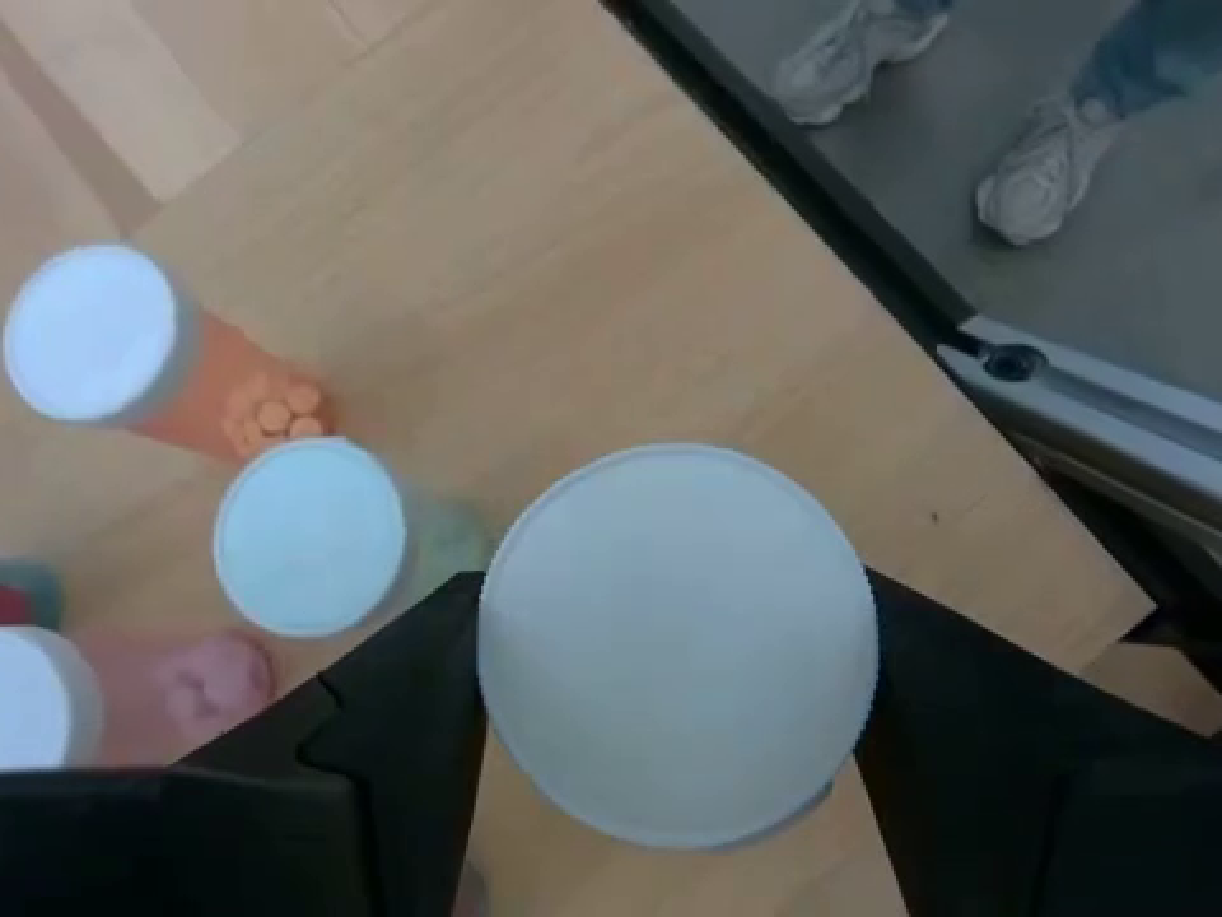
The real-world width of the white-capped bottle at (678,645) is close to 43 millimetres.
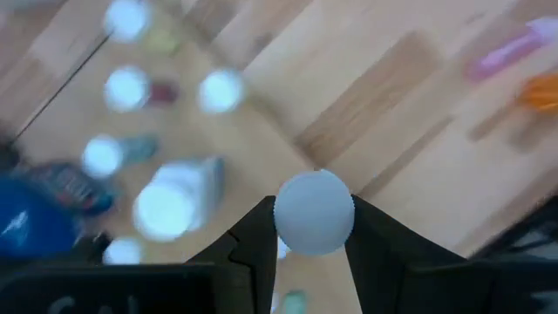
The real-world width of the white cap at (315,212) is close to 25 millimetres.
